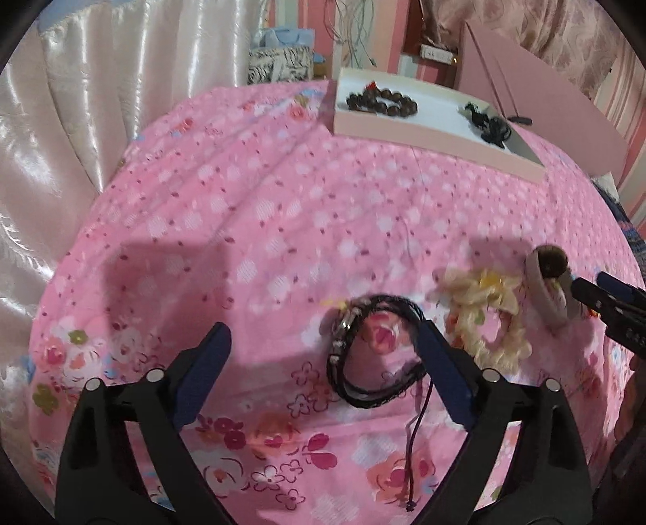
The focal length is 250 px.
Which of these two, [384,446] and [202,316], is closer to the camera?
[384,446]

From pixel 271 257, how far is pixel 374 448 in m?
0.140

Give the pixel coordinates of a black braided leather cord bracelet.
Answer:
(376,351)

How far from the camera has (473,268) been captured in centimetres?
17.8

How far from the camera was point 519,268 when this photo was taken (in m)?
0.179

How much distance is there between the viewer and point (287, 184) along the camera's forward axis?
0.633 feet

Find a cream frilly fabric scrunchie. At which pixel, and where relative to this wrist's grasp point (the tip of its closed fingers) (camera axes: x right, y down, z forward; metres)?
[485, 319], offset (0.120, 0.011, 0.022)

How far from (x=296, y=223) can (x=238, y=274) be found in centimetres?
6.1

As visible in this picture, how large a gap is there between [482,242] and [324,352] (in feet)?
0.556

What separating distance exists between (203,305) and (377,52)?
1.140m

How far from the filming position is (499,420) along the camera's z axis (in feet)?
0.143

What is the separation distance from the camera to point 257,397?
4.79 inches

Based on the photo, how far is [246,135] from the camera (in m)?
0.225

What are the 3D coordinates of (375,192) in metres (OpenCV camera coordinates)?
(0.048, -0.059, 0.219)

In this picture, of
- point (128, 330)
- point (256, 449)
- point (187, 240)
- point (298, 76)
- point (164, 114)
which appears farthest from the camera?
point (298, 76)

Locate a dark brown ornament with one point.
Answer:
(547,287)

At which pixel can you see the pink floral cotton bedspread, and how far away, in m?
(250, 226), 0.165 m

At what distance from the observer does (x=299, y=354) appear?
0.452 ft

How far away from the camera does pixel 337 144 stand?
259 millimetres

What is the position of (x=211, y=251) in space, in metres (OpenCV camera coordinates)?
(-0.069, -0.004, 0.145)

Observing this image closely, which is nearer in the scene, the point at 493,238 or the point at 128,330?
the point at 128,330
